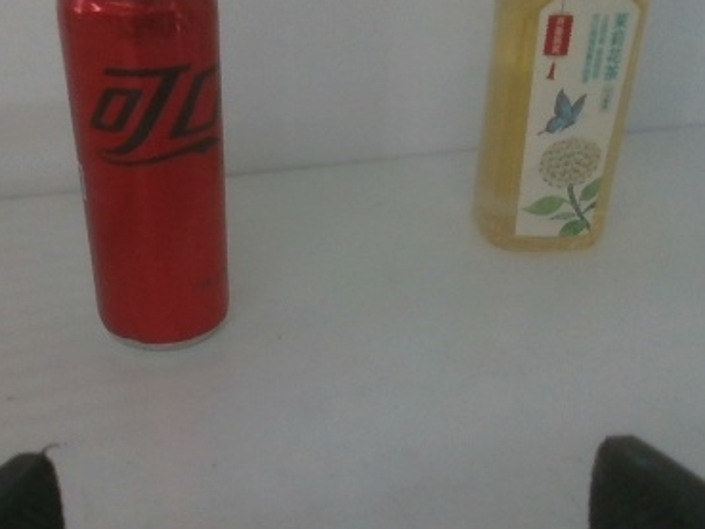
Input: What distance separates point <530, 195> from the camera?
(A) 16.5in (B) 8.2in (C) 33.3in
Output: (A)
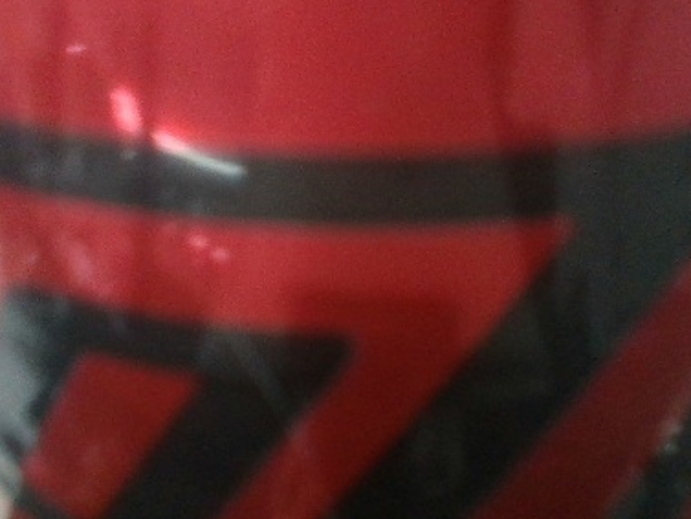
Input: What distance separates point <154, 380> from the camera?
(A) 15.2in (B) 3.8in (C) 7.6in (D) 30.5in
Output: (C)
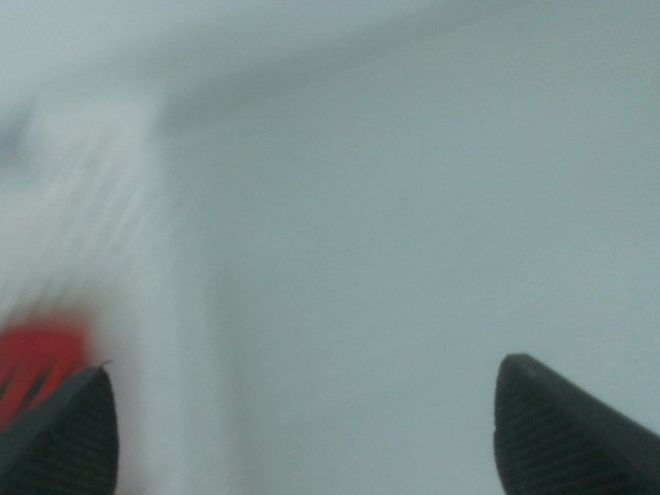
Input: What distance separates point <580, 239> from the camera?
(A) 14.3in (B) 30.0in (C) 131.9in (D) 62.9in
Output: (A)
